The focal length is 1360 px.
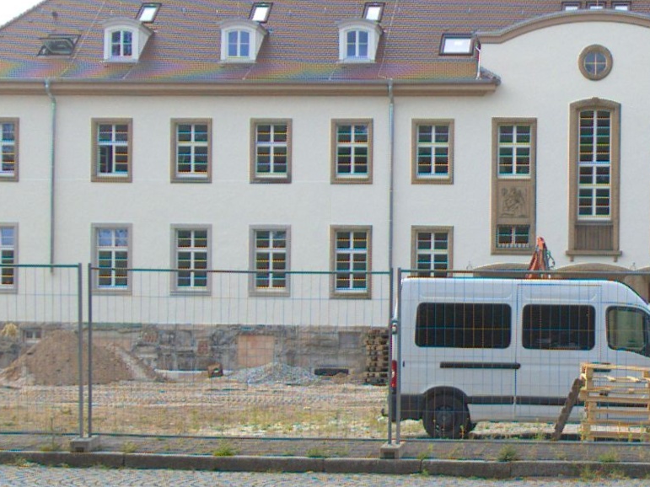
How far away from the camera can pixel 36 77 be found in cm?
5236

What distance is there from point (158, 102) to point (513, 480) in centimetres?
3939

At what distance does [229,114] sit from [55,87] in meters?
6.41

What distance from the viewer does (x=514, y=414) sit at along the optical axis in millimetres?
20416

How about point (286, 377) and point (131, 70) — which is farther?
point (131, 70)

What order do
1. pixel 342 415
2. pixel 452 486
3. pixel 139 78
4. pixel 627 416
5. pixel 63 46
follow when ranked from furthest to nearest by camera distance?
pixel 63 46, pixel 139 78, pixel 342 415, pixel 627 416, pixel 452 486

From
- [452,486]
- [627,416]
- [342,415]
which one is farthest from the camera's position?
[342,415]

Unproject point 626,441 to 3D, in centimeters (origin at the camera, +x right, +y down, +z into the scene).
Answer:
(403, 253, 1783)

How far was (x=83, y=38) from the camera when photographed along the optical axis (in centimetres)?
5486

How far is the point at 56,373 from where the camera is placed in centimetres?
3926

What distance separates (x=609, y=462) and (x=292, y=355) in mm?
36225

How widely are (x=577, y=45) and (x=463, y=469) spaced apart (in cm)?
3615

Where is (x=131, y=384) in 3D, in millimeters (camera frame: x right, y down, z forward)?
(-5310, 3737, 38589)

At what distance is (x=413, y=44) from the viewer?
170ft

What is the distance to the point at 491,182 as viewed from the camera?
1935 inches

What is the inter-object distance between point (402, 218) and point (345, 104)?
4.53m

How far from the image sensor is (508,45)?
49254 mm

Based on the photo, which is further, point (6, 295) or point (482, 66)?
point (6, 295)

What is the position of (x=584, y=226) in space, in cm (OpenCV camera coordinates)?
(933, -62, 4851)

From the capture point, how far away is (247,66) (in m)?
51.9

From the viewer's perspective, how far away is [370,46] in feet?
168

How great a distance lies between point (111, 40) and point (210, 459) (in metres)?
39.7

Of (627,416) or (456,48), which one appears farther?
(456,48)
